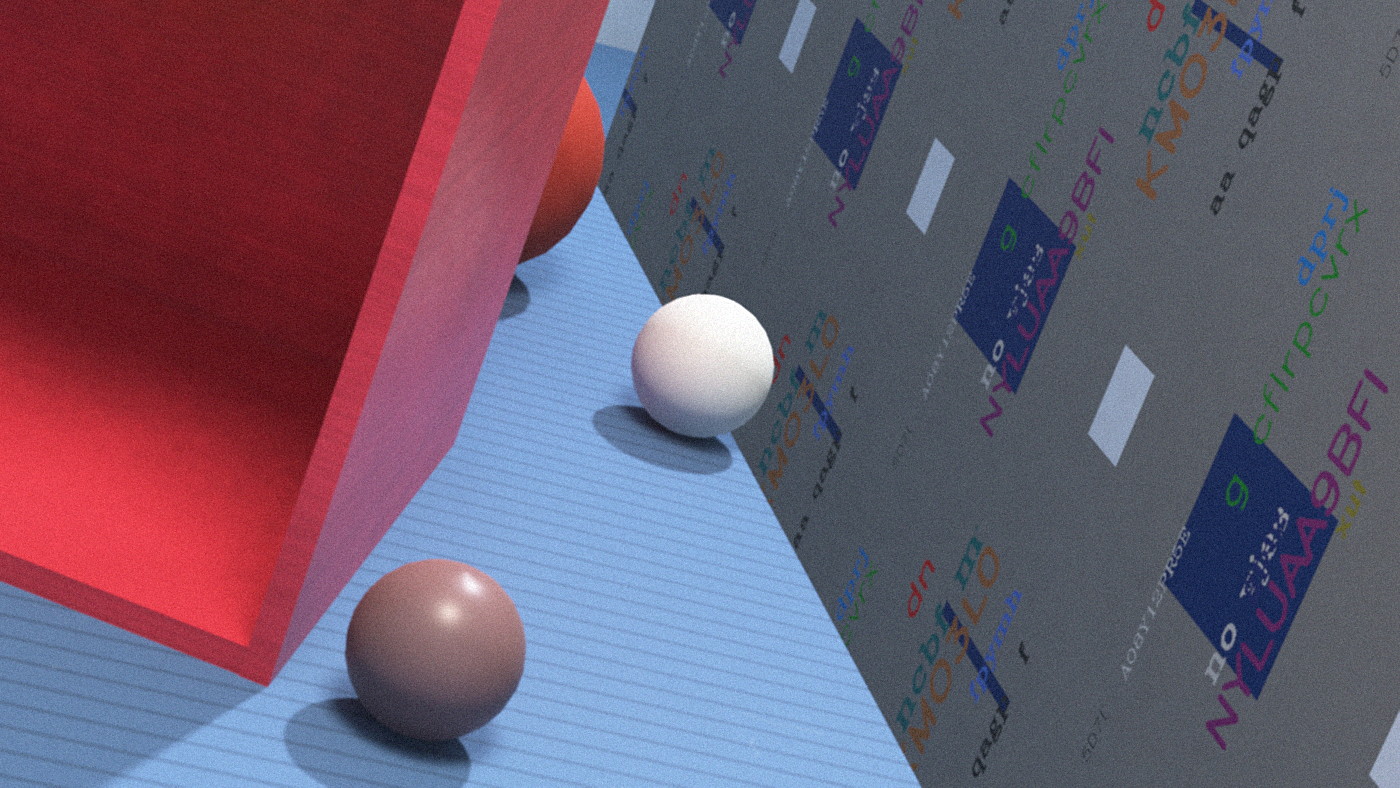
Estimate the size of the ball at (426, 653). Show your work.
Real size ≈ 3.5 cm
Endpoints: (355, 689), (516, 609)
Apparent size = √((516 - 355)² + (689 - 609)²) = 180 px
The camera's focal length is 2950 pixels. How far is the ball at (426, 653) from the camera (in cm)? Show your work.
Depth = focal length × real size / apparent size = 2950 × 3.5 / 180 = 57.4 cm
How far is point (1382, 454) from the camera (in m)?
1.065
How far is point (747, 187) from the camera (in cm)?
184.6
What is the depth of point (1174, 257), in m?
1.262
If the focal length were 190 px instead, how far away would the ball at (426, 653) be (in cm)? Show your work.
Depth = focal length × real size / apparent size = 190 × 3.5 / 180 = 3.7 cm
